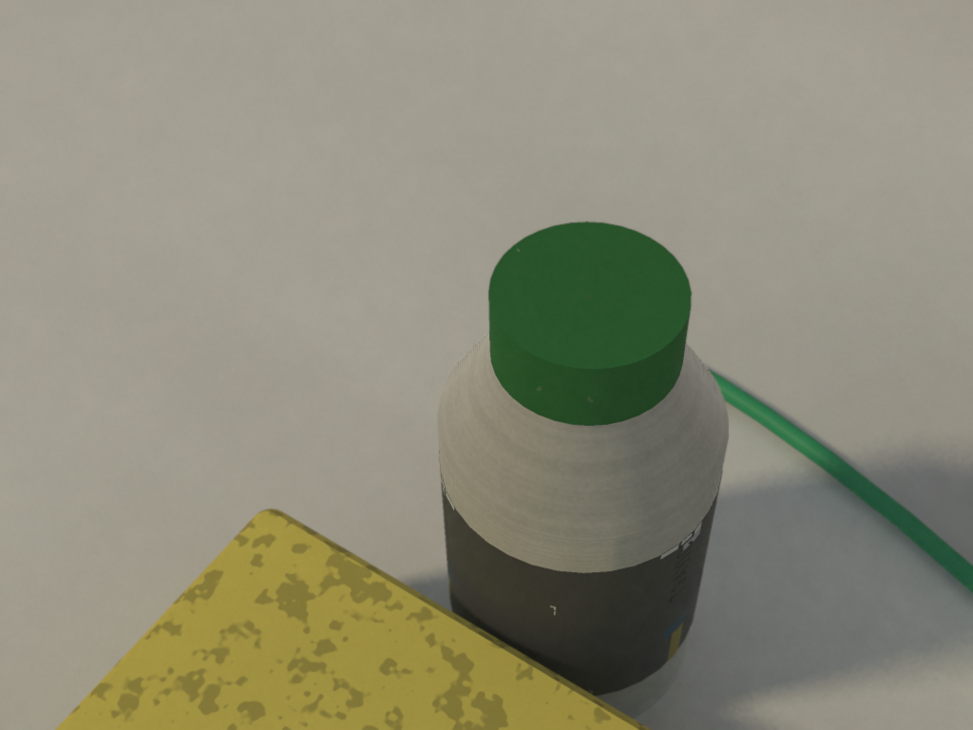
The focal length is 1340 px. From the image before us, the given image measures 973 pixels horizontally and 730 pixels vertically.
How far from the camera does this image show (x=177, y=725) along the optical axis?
0.22 meters

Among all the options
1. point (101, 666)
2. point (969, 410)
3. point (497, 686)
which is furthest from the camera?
point (969, 410)

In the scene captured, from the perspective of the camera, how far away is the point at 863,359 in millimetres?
317

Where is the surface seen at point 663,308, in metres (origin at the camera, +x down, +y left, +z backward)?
(-0.008, -0.026, -0.196)

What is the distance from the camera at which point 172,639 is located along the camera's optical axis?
0.758 feet

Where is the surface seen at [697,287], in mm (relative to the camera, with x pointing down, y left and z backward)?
(-19, -52, -333)

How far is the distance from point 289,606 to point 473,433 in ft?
0.17

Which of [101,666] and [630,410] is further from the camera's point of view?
[101,666]

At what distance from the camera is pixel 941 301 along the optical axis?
32.8cm

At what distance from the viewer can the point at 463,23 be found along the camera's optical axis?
406mm

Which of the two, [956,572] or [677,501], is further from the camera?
[956,572]

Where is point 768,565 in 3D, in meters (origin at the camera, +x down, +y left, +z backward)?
(0.042, -0.059, -0.281)

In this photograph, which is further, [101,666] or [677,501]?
[101,666]

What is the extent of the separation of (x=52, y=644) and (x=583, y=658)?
11.1cm

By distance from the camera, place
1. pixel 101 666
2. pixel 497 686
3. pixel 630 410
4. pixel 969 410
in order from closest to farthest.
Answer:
pixel 630 410 → pixel 497 686 → pixel 101 666 → pixel 969 410

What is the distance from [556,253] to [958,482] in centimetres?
13.5

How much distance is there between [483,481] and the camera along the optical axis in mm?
210

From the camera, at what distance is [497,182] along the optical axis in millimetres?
359

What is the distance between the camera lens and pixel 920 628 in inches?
10.64

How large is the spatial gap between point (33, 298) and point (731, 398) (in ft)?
0.56

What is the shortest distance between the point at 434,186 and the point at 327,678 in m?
0.17

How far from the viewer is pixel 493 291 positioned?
199mm

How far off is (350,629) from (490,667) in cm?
2.5
